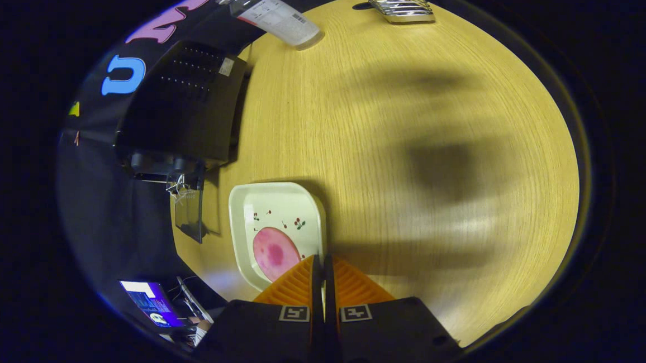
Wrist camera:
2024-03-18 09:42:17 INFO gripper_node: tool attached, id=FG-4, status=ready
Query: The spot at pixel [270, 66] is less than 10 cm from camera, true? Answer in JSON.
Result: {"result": false}
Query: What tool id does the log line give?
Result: FG-4
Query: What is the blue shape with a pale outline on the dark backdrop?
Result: A letter U
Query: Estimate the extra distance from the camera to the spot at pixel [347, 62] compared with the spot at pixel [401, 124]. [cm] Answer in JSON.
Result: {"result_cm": 2.6}
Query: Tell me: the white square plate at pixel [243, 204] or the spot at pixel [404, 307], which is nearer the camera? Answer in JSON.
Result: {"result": "spot at pixel [404, 307]"}
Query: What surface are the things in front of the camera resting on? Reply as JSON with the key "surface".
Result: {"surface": "light wooden tabletop"}
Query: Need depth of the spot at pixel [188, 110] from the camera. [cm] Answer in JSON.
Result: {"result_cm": 18.0}
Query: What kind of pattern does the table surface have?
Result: It has a light wood-grain pattern of fine lines.
